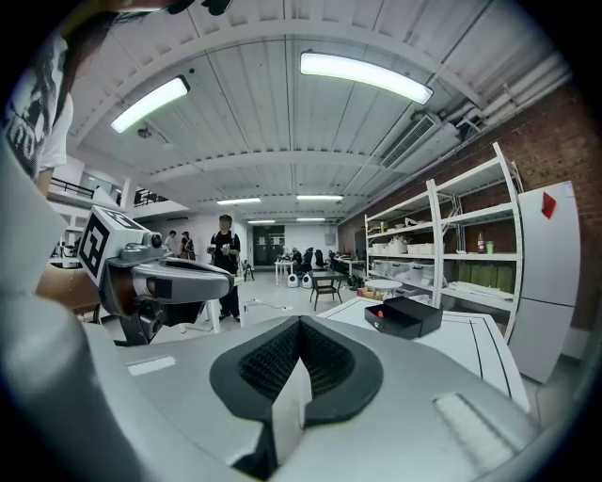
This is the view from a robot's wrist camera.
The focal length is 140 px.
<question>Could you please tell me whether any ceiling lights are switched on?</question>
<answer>Yes, several ceiling lights are switched on.</answer>
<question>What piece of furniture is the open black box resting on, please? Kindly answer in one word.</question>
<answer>Table</answer>
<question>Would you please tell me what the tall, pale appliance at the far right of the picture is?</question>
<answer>A refrigerator</answer>
<question>how far away is the box at pixel (406, 316) from point (257, 221)
I need it in metres.</question>
<answer>It's about 5.82 m.</answer>
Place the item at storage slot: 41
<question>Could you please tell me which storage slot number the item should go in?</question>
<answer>Slot 41</answer>
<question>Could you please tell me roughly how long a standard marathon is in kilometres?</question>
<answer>About 42.2 kilometres</answer>
